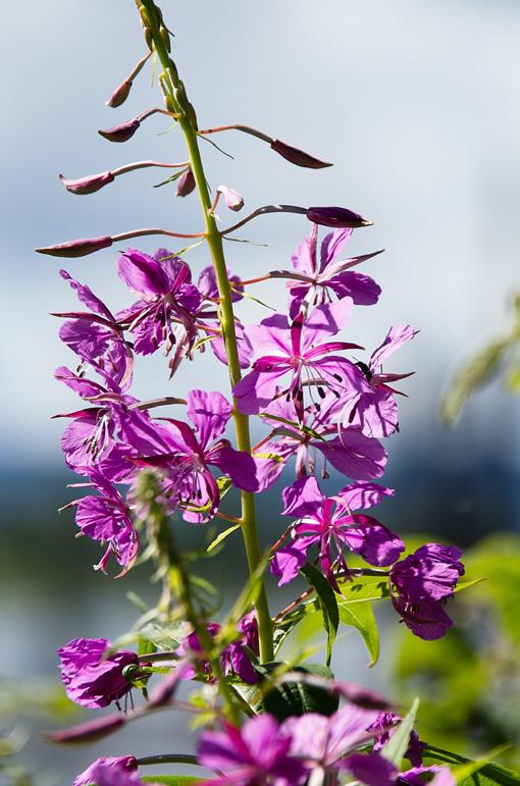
**How long is the purple flower near (329, 533) in actual size?**
3.0cm

**will need to grip the unopened bud near (88, 730), how wide is it**
0.4cm

**From this vantage point, how far off is the purple flower near (329, 533)?**
36.4cm

